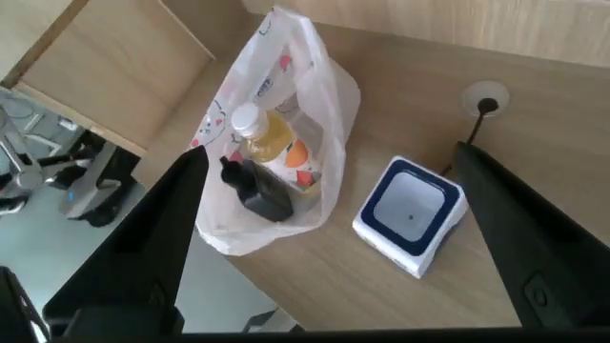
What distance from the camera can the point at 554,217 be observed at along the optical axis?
0.08 m

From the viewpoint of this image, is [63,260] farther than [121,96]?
Yes

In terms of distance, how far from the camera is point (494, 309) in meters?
0.34

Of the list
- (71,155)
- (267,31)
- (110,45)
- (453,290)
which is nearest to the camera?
(453,290)

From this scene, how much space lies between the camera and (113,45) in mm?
603

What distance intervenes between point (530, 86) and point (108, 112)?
2.492 feet

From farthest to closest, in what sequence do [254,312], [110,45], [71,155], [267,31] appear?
[71,155], [254,312], [110,45], [267,31]

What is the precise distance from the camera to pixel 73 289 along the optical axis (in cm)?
6.6

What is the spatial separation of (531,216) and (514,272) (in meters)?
0.02

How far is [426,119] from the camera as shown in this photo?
465 mm

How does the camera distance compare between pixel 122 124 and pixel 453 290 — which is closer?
pixel 453 290

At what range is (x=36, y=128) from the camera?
2.39 m

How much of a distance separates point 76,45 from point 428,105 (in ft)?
2.07

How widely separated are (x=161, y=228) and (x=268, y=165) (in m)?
0.32

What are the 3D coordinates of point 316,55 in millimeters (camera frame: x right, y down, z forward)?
(17, -172, 461)

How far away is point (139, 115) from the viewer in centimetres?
69.6

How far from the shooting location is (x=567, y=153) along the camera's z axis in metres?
0.37

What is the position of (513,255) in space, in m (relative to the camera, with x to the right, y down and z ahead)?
(0.058, 0.024, 0.087)

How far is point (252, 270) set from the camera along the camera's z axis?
47.7 cm

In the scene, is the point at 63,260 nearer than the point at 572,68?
No

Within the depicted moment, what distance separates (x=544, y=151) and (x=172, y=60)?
0.71m

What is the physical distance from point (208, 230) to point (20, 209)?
259.2 centimetres

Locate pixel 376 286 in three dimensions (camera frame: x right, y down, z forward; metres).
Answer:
(0.091, 0.146, 0.395)
